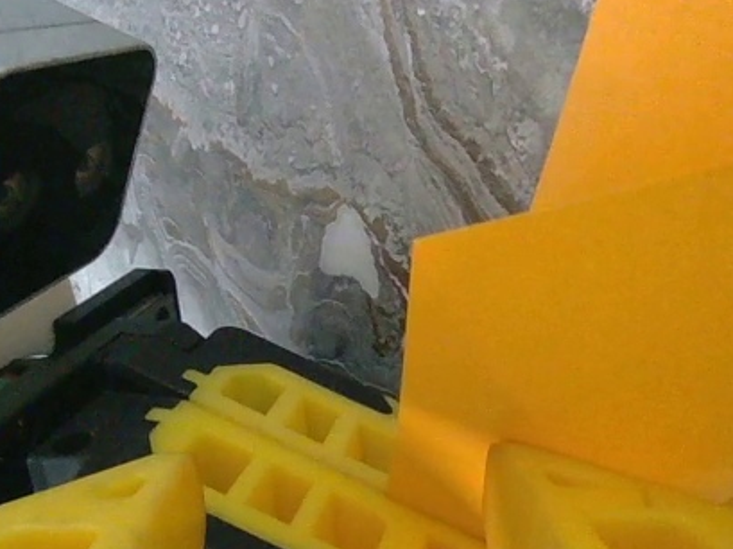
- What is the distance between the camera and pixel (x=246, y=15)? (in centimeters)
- Close to 17.7cm.
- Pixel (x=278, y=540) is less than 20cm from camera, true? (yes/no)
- yes
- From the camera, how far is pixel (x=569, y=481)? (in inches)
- 3.2in from the camera.
